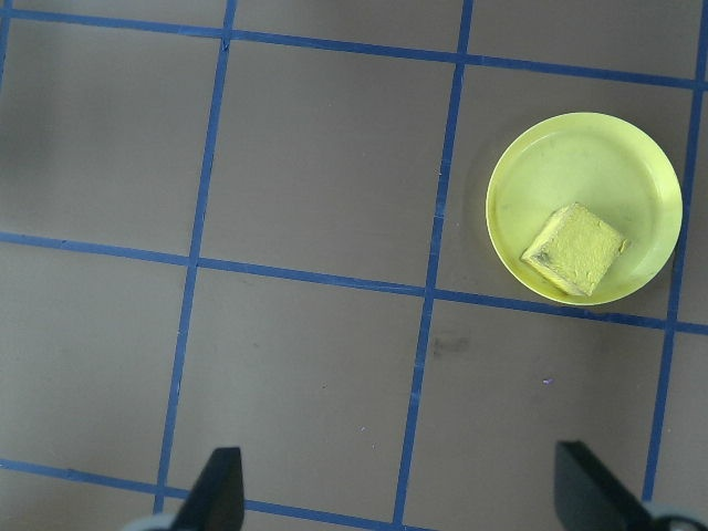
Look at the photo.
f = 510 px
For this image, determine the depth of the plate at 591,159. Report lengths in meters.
Roughly 0.501 m.
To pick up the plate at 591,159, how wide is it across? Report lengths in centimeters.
Roughly 18.3 cm.
